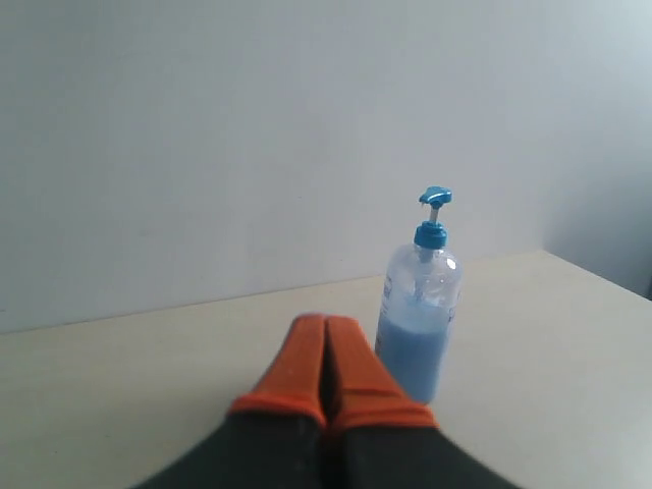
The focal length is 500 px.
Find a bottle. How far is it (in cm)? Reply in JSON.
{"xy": [424, 272], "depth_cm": 55.4}
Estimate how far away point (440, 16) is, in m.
0.766
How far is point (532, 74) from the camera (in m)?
0.898
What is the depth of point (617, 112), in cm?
105.7
